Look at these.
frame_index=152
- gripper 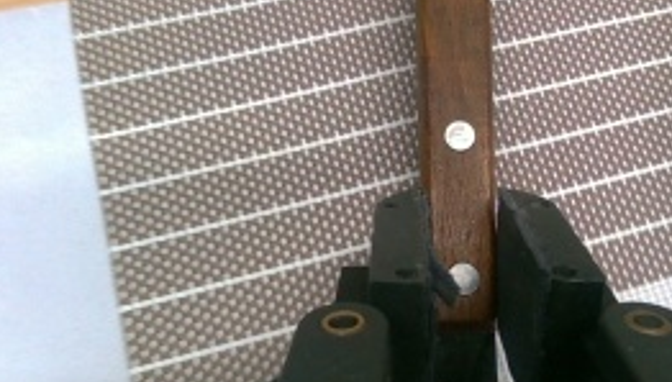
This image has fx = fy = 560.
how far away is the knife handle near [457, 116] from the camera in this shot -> Estimated at 98 millimetres.
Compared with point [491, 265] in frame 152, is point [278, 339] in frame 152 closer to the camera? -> no
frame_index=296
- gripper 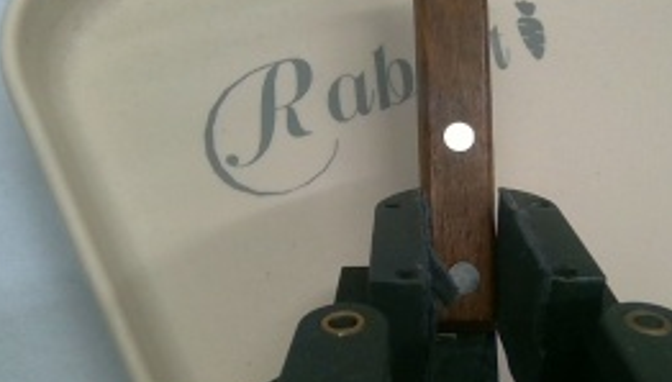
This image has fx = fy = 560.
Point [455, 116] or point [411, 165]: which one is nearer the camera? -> Looks like point [455, 116].
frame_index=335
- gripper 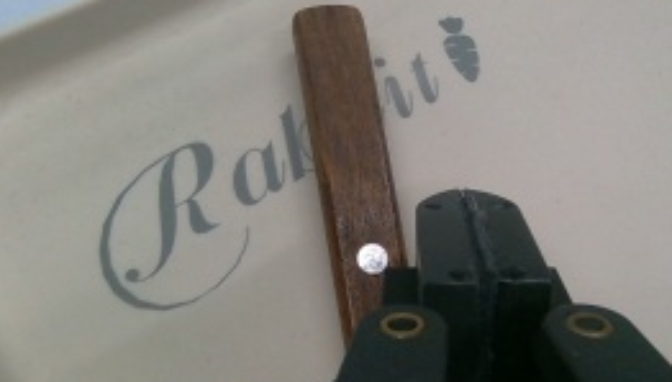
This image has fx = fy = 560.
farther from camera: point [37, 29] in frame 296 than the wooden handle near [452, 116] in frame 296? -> yes
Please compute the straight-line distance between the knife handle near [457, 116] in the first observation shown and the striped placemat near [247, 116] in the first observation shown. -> I get 53 millimetres.
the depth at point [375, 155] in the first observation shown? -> 127 millimetres, roughly.
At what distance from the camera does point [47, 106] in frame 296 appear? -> About 119 millimetres from the camera.
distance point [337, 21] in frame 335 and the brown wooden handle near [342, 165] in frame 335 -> It's about 37 millimetres.
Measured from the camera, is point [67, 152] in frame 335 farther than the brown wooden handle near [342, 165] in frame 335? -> yes
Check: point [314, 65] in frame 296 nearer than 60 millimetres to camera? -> no
